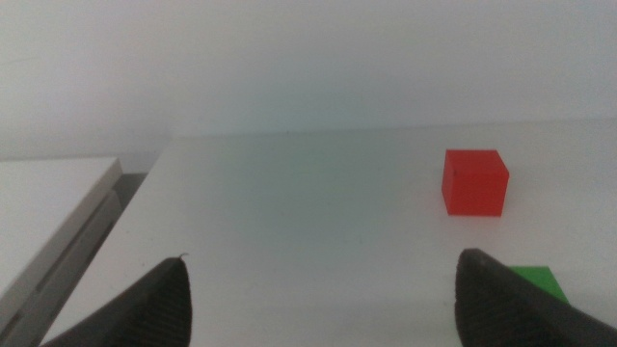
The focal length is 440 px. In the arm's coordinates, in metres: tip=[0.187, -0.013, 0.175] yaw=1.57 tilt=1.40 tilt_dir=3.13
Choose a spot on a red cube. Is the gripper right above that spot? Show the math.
Red cube: at (476, 174)
Spot straight below the gripper: below the image
Gap right in the image ≈ 0.164 m
Gap up in the image ≈ 0.279 m
Image right, in the arm's axes = (cos(yaw), sin(yaw)) = (cos(1.57), sin(1.57)) = (0.001, 1.000)
Image up, in the arm's axes = (-sin(yaw), cos(yaw)) = (-1.000, 0.001)
Move = gap right × image right + gap up × image up = 0.164 × (0.001, 1.000) + 0.279 × (-1.000, 0.001) = (-0.279, 0.164) m
Goal = tip + move = (0.187, -0.013) + (-0.279, 0.164) = (-0.092, 0.151) m
Distance to move = √((-0.279)² + 0.164²) = 0.324 m
Lined up (within 0.02 m)? 0.324 ≥ 0.02, so no
